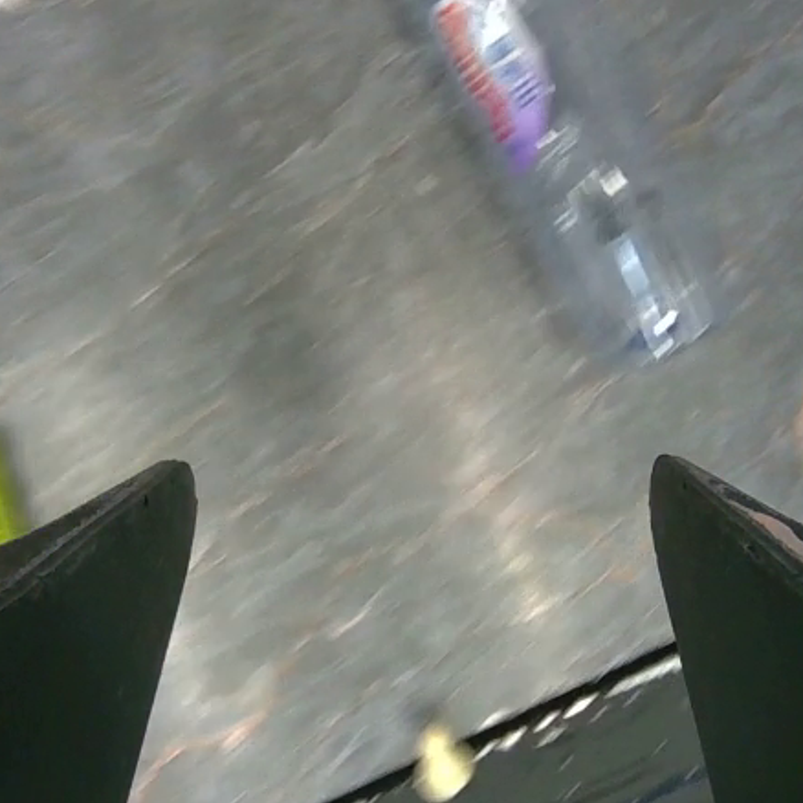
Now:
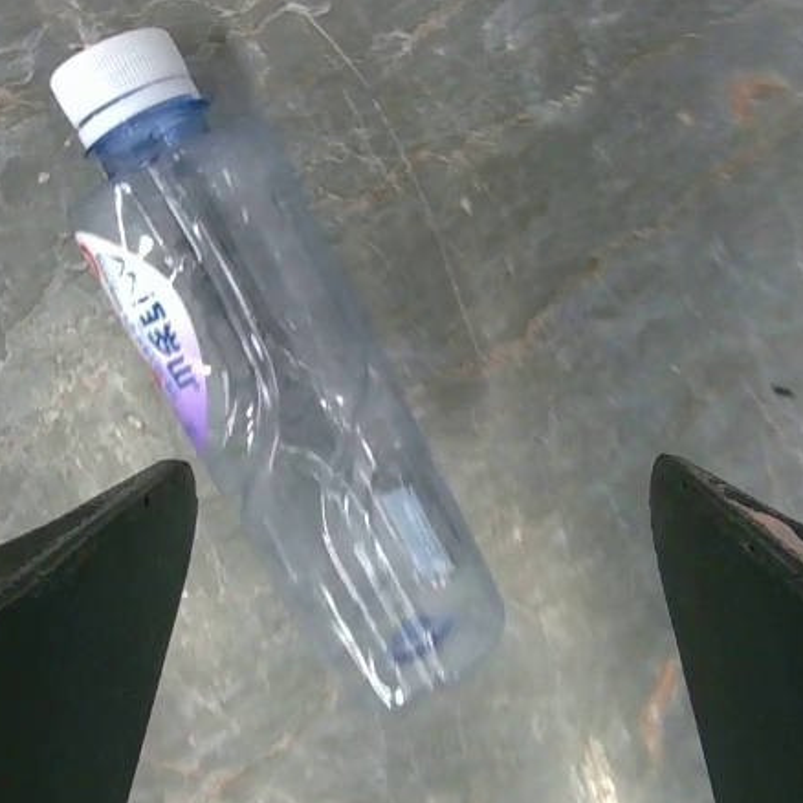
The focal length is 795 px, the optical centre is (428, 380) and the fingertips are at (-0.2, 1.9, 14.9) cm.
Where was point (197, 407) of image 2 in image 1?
[525, 130]
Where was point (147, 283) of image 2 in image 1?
[503, 26]
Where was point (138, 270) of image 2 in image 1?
[490, 20]
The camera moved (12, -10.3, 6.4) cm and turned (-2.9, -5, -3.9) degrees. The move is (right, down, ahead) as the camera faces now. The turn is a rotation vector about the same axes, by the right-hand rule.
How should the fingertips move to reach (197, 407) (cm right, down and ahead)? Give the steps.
In image 1: (525, 130)
Lens distortion: small
Corrected for the turn = (525, 130) rotated by (2.9, 5, 3.9) degrees = (618, 91)
Disparity in x = 618 − 197 = 421 px
Pixels from centre = 618 − 428 = 190 px
Depth = (focal length × move right − pixels from centre × move ahead) ÷ disparity = (795 × 12 − 190 × 6.4) ÷ 421 = (9540 − 1216) ÷ 421 = 8324 ÷ 421 = 19.8 cm
Right of the camera = (x − centre x) × depth ÷ focal length = (197 − 428) × 19.8 ÷ 795 = -5.8 cm
Down from the camera = (y − centre y) × depth ÷ focal length = (407 − 380) × 19.8 ÷ 795 = 0.7 cm
Offset = (right, down, depth) − fingertips = (-5.8, 0.7, 19.8) − (-0.2, 1.9, 14.9) = (-5.6, -1.2, 4.9) cm
If I closed now, would that point be between the fingertips? no
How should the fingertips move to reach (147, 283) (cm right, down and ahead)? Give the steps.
In image 1: (503, 26)
Lens distortion: small
Corrected for the turn = (503, 26) rotated by (2.9, 5, 3.9) degrees = (603, -20)
Disparity in x = 603 − 147 = 456 px
Pixels from centre = 603 − 428 = 175 px
Depth = (focal length × move right − pixels from centre × move ahead) ÷ disparity = (795 × 12 − 175 × 6.4) ÷ 456 = (9540 − 1120) ÷ 456 = 8420 ÷ 456 = 18.5 cm
Right of the camera = (x − centre x) × depth ÷ focal length = (147 − 428) × 18.5 ÷ 795 = -6.5 cm
Down from the camera = (y − centre y) × depth ÷ focal length = (283 − 380) × 18.5 ÷ 795 = -2.3 cm
Offset = (right, down, depth) − fingertips = (-6.5, -2.3, 18.5) − (-0.2, 1.9, 14.9) = (-6.3, -4.2, 3.6) cm
If I closed now, would that point be between the fingertips? no
